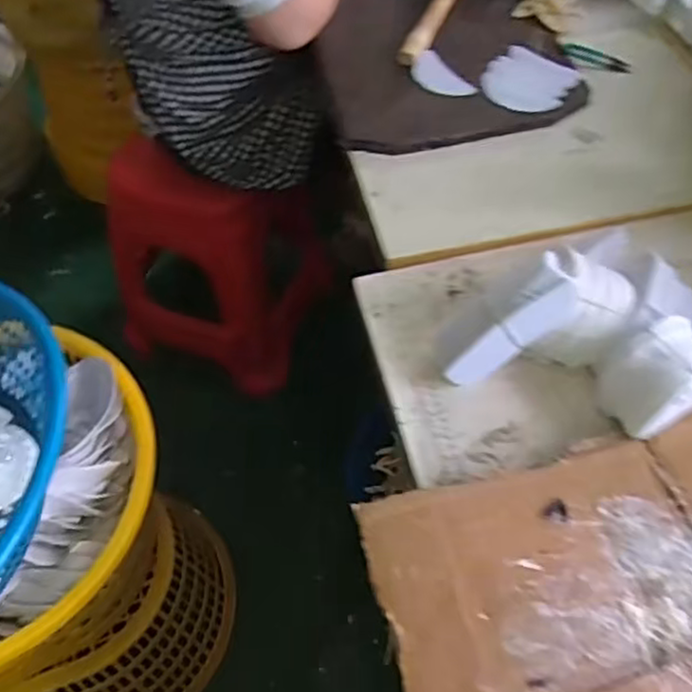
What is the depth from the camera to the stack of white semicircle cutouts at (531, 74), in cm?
97.6
